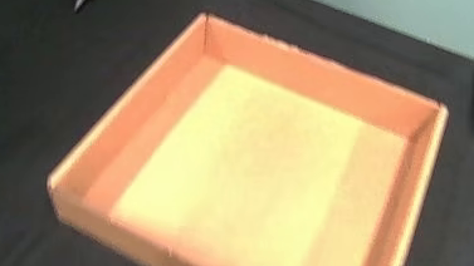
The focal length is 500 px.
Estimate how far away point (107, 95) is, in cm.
40.3
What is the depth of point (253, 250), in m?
0.315
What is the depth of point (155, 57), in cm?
43.8
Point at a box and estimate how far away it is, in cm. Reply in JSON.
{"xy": [252, 153], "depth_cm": 36.7}
